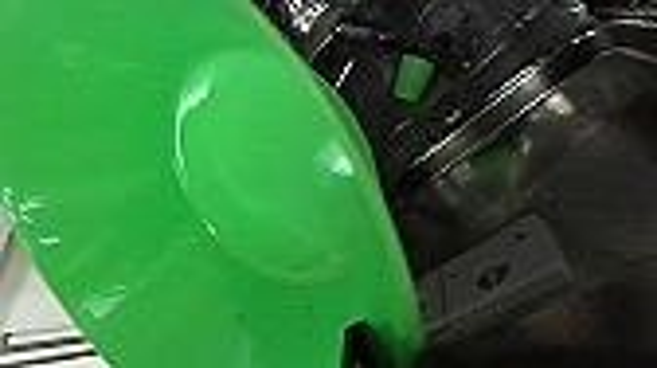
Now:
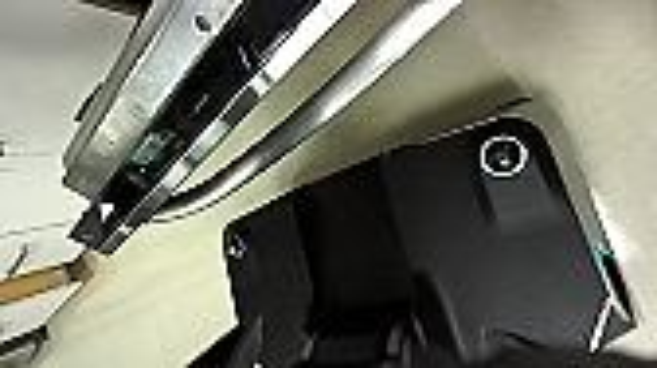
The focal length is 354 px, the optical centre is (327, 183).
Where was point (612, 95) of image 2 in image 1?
out of view
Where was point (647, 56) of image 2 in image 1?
out of view
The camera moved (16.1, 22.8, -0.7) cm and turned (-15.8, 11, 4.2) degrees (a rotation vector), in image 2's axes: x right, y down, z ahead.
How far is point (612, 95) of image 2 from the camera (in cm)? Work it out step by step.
In image 1: out of view, so can't triangulate
Depth by eye ~ 62.8 cm
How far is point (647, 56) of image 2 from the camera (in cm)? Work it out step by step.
In image 1: out of view, so can't triangulate
Depth by eye ~ 59.9 cm
